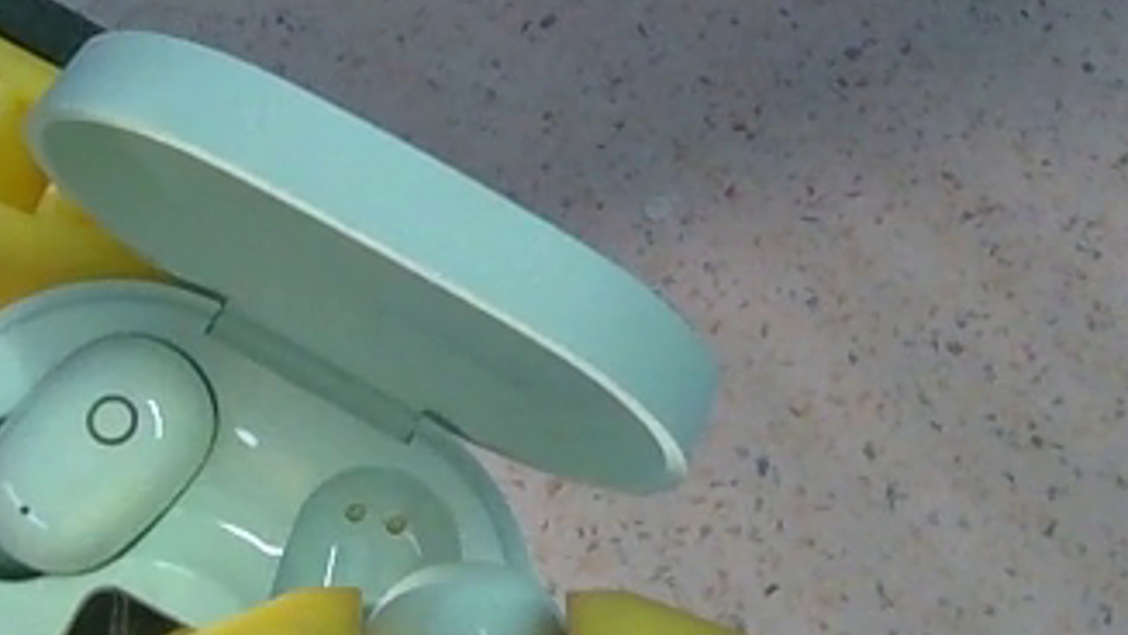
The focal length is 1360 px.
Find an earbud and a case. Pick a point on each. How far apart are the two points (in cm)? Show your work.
Earbud: pixel (108, 436), depth ≈ 11.0 cm
Case: pixel (377, 315), depth ≈ 10.8 cm
Gap in the image plane ≈ 2.4 cm
Depth gap = 11.0 - 10.8 = 0.2 cm
Distance = sqrt(gap in the image plane^2 + depth gap^2) = sqrt(2.4^2 + 0.2^2) = 2.4 cm
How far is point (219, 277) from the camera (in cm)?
12.0
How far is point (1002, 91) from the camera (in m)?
0.367
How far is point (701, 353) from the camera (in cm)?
9.9
